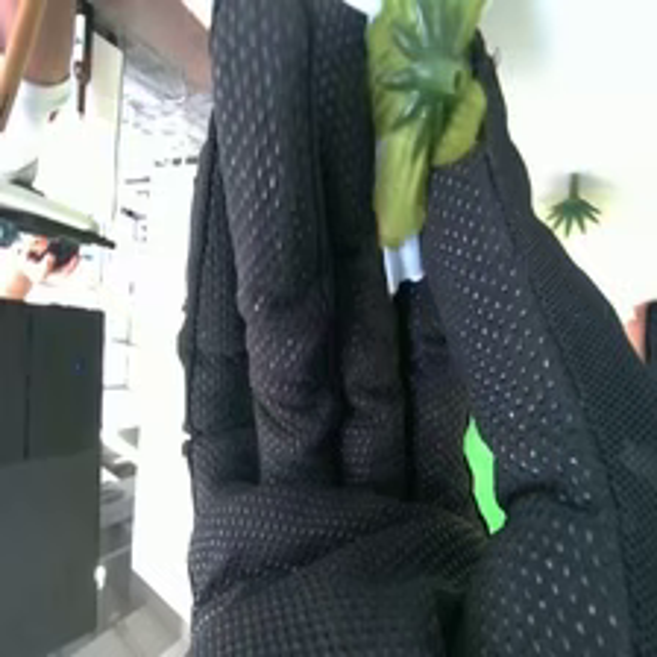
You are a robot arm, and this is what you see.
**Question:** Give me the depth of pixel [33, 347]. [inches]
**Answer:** 22.8 inches

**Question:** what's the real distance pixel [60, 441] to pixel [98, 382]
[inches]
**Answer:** 3.3 inches

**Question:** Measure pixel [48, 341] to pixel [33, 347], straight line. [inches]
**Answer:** 0.8 inches

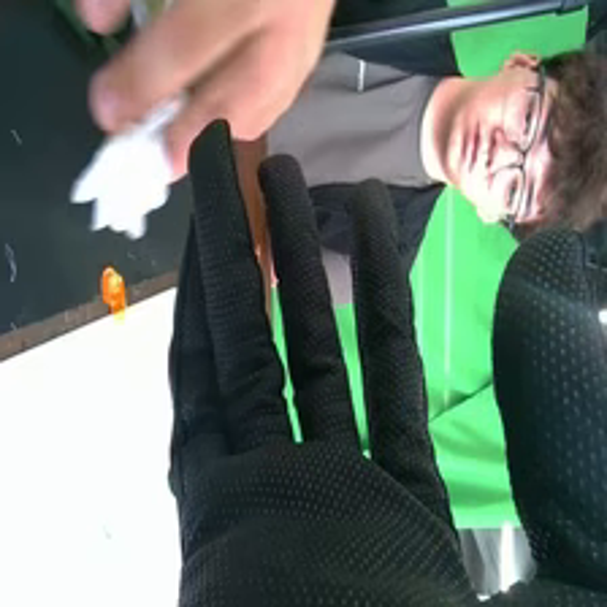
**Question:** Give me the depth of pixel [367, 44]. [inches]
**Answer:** 18.7 inches

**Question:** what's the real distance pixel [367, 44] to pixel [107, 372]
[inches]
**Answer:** 17.3 inches

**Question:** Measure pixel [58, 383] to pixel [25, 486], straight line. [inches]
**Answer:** 1.1 inches

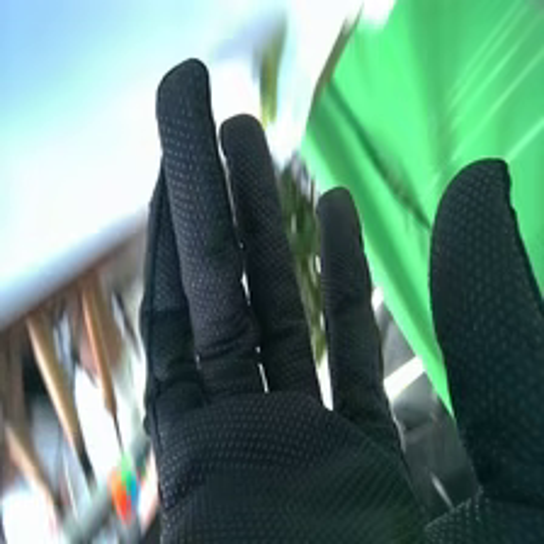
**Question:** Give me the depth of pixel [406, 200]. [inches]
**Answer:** 46.4 inches

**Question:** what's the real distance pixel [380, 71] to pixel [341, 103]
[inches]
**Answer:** 6.9 inches

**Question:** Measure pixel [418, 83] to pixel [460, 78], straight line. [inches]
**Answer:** 5.4 inches

